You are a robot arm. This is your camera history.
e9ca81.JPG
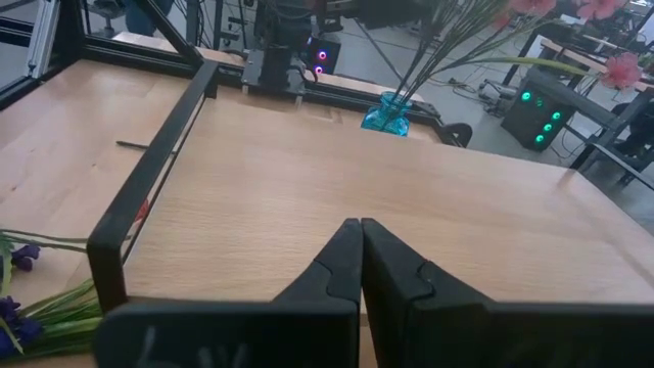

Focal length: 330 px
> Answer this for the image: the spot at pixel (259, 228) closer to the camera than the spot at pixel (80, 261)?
Yes
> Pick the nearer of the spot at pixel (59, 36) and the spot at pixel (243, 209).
The spot at pixel (243, 209), by the look of it.
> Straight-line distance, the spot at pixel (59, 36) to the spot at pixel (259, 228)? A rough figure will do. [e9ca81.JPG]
Estimated: 60 centimeters.
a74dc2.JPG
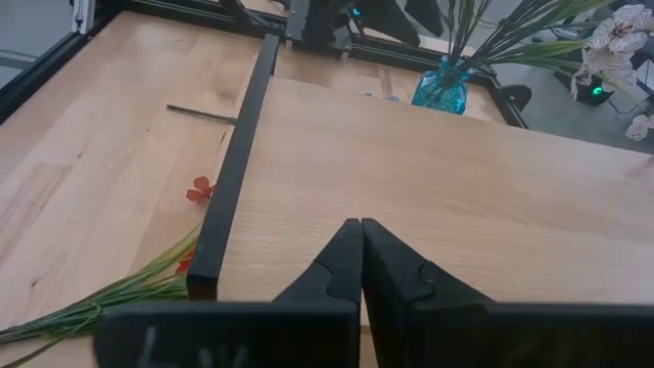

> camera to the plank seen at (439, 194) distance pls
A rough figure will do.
Close to 22 centimeters.
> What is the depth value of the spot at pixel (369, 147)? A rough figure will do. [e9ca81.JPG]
Around 29 centimeters.
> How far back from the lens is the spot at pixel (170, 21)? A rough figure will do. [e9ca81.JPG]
The depth is 57 centimeters.
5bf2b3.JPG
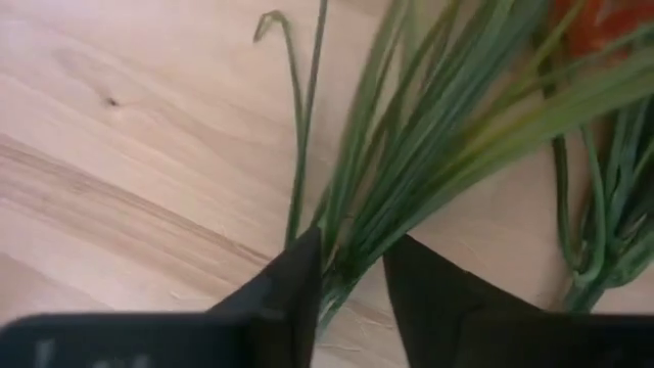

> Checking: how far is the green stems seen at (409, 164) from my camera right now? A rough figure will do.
The depth is 11 centimeters.
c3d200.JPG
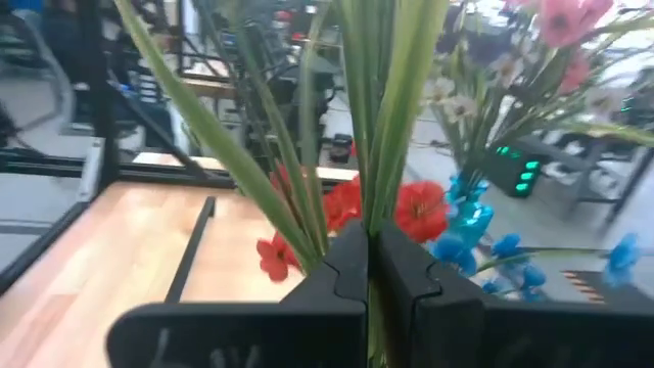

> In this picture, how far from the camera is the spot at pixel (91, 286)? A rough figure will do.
Estimated at 50 centimeters.
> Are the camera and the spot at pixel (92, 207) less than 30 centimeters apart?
No
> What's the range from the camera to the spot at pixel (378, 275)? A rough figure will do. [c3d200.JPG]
Looks like 8 centimeters.
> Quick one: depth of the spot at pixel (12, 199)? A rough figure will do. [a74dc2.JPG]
Depth: 30 centimeters.
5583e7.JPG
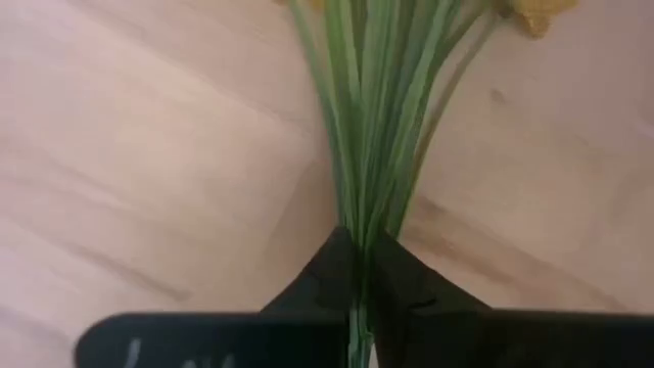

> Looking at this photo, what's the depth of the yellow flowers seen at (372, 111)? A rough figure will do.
Estimated at 11 centimeters.
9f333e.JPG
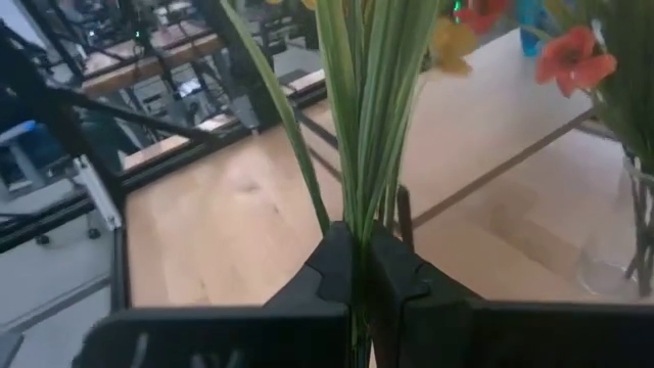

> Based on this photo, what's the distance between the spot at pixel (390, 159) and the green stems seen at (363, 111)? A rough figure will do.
They're about 2 centimeters apart.
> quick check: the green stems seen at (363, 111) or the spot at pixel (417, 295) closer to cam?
The spot at pixel (417, 295) is nearer.
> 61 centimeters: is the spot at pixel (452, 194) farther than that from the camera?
No
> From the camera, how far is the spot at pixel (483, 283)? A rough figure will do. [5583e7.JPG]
It's roughly 12 centimeters from the lens.
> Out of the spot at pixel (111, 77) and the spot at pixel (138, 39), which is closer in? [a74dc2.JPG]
The closer one is the spot at pixel (111, 77).
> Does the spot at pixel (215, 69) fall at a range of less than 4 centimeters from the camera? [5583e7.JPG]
No
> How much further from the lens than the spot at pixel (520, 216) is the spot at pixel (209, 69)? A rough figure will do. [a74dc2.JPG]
The spot at pixel (209, 69) is 29 centimeters farther back.
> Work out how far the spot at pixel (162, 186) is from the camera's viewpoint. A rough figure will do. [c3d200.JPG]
Roughly 81 centimeters.
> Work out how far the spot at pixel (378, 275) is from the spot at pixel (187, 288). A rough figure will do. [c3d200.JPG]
Estimated: 53 centimeters.
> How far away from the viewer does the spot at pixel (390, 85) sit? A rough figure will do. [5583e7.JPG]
Looks like 11 centimeters.
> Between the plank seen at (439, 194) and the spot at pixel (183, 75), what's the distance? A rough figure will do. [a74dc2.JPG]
They're about 43 centimeters apart.
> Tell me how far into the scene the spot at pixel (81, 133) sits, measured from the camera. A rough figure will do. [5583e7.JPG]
Its depth is about 10 centimeters.
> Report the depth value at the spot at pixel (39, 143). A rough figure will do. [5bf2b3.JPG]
Estimated at 13 centimeters.
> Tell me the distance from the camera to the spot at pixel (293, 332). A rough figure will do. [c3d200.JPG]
I'd say 3 centimeters.
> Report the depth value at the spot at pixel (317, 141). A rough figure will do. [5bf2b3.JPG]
I'd say 12 centimeters.
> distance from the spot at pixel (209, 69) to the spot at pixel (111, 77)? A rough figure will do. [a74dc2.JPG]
Best guess: 13 centimeters.
